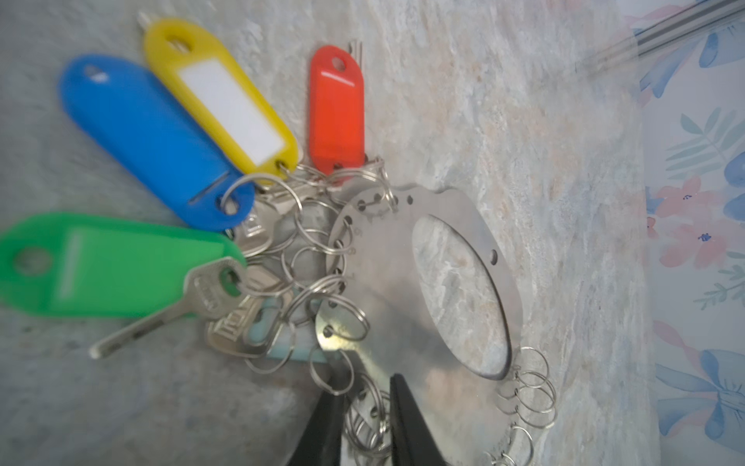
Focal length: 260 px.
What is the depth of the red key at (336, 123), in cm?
9.5
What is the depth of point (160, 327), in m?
0.070
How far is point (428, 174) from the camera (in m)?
0.133
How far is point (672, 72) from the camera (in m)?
0.460
